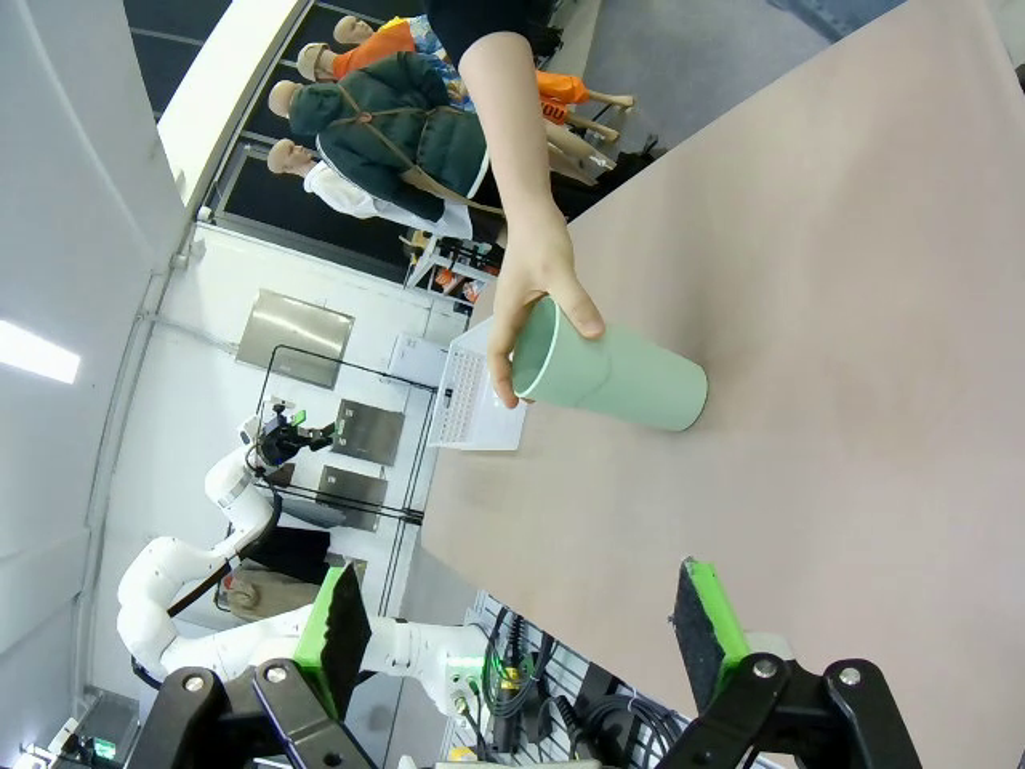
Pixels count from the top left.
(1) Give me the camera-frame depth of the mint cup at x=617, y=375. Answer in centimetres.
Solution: 45.6 cm
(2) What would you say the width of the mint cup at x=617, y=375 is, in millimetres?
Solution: 70 mm
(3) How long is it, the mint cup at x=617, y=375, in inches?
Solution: 6.7 in
